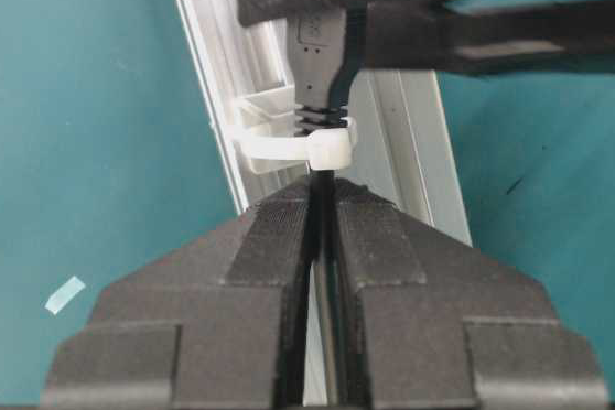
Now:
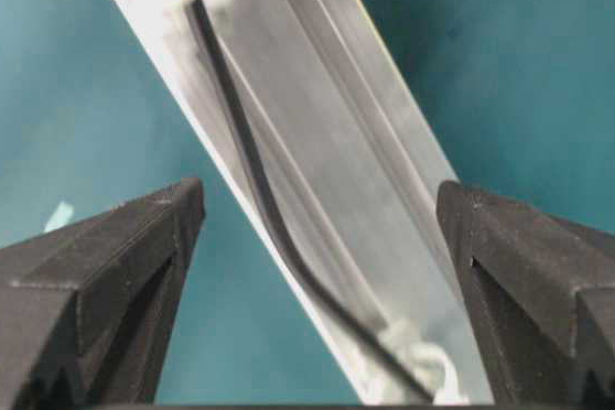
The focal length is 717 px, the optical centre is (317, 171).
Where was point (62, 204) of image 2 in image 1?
[74, 278]
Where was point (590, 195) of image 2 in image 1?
hidden
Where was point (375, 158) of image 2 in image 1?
hidden
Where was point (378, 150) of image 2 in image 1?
hidden
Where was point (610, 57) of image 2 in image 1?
out of view
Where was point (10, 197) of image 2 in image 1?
[19, 260]
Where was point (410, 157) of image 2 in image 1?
hidden
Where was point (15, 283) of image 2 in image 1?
on the gripper
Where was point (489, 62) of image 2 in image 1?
[537, 227]
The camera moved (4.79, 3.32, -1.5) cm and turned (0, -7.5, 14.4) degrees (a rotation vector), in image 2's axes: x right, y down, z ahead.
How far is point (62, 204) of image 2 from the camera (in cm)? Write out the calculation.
Same point in image 1: (74, 278)
Lens distortion: small
With the camera's turn undone = (74, 278) rotated by (0, 7.5, -14.4) degrees = (206, 318)
Shift in x = 206 - 62 = 144 px
Pixels from centre = 206 - 317 = -111 px
Depth = (focal length * move right - pixels from centre * move ahead) / shift = (717 * 4.79 - (-111) * (-1.5)) / 144 = (3434.43 - 166.5) / 144 = 3267.93 / 144 = 22.7 cm
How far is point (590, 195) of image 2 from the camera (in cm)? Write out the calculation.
Same point in image 1: hidden, so can't triangulate
Depth by eye: about 25.6 cm
